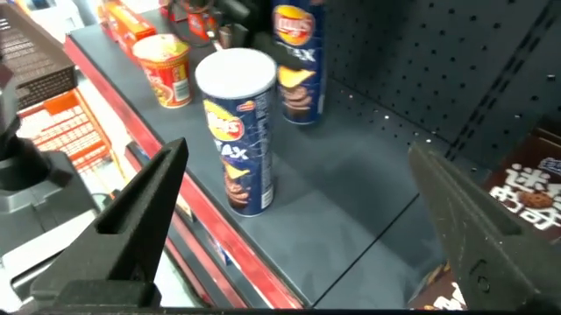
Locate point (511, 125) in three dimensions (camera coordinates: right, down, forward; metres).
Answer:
(0.285, -0.039, 0.350)

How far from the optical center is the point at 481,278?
80 mm

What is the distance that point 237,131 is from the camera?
26.2 centimetres

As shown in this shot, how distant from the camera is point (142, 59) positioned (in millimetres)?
458

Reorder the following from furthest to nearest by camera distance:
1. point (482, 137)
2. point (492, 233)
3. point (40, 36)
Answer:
point (40, 36) > point (482, 137) > point (492, 233)

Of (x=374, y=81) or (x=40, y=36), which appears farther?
(x=40, y=36)

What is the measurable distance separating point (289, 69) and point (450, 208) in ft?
1.030

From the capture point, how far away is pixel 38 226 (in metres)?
0.476

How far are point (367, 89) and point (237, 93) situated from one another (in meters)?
0.315

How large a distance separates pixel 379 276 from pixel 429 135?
0.235m

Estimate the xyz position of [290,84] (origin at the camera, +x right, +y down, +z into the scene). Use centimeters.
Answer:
(1.5, -9.9, 38.9)

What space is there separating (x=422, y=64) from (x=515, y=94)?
11.4 centimetres

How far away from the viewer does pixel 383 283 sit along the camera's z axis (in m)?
0.328

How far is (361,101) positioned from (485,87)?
0.185 meters

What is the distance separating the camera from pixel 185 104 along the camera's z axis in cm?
52.7

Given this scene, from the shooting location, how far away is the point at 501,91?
0.342m

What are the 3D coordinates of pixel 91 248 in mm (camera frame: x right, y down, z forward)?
(-47, 23, 71)

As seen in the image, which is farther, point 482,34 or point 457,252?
point 482,34

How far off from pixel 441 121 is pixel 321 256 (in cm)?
26.4

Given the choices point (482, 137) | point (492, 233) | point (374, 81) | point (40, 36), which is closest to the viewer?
point (492, 233)

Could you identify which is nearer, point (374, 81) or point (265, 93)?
point (265, 93)

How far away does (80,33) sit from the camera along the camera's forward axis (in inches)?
27.18

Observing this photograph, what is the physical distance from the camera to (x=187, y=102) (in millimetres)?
530
